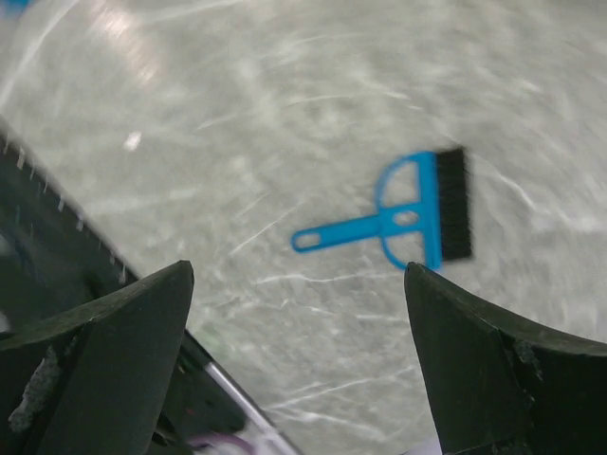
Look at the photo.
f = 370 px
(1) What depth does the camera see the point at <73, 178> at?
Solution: From the viewpoint of this photo, the point at <73, 178> is 28.9 centimeters away.
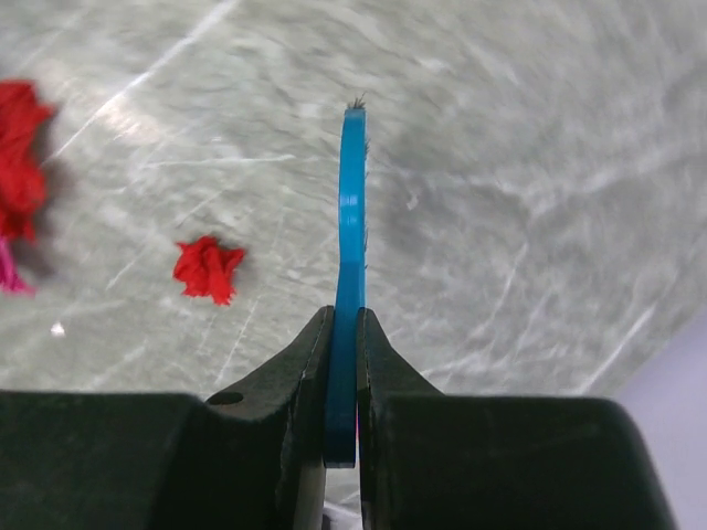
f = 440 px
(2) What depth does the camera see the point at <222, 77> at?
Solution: From the viewpoint of this photo, the point at <222, 77> is 24.6 centimeters away.
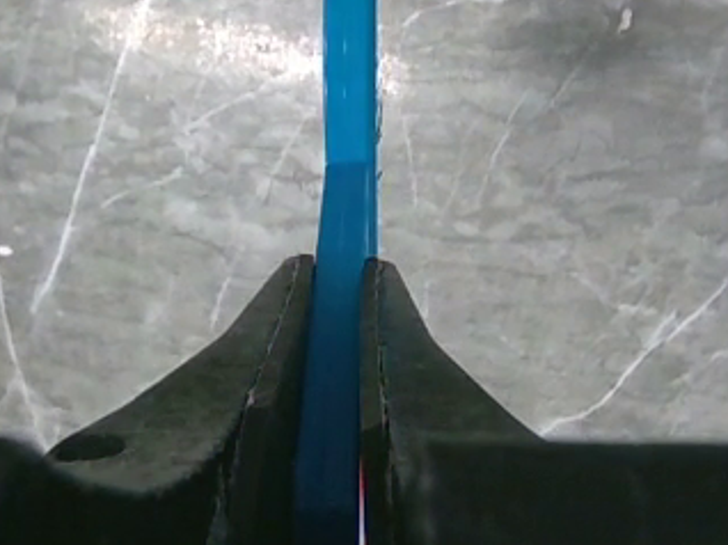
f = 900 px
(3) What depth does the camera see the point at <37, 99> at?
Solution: From the viewpoint of this photo, the point at <37, 99> is 37.0 centimeters away.
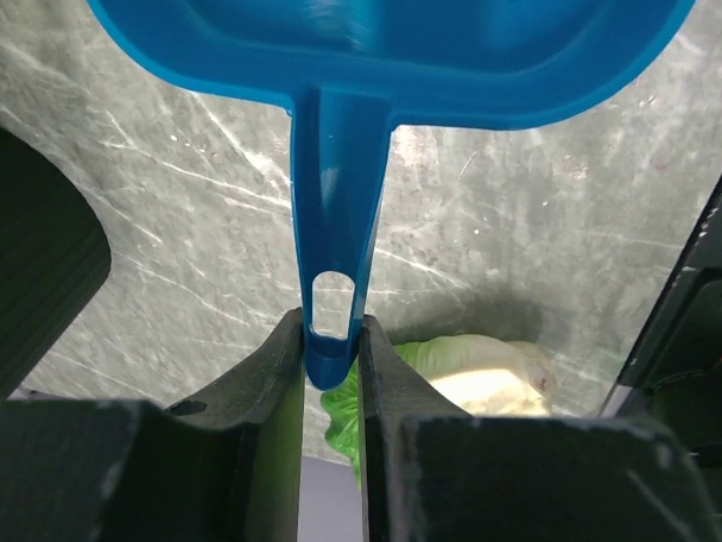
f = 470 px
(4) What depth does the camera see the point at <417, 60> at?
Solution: From the viewpoint of this photo, the point at <417, 60> is 12.5 centimeters away.
